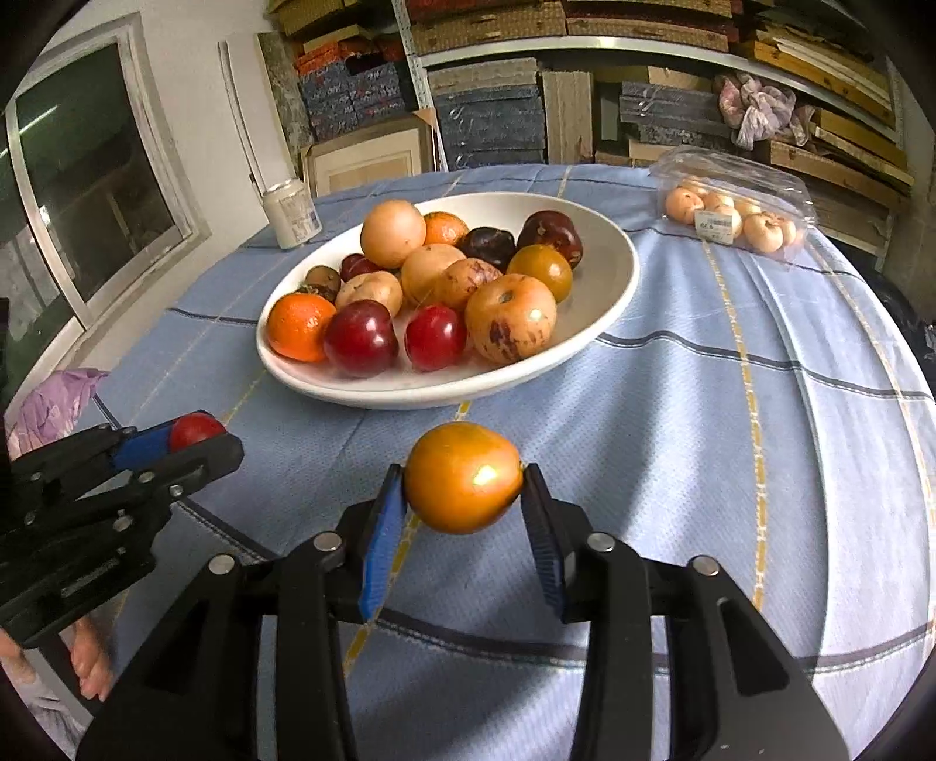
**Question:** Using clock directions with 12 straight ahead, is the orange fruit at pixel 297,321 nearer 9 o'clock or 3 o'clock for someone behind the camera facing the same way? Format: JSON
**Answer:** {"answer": "9 o'clock"}

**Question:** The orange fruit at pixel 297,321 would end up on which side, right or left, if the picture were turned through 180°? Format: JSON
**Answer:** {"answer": "right"}

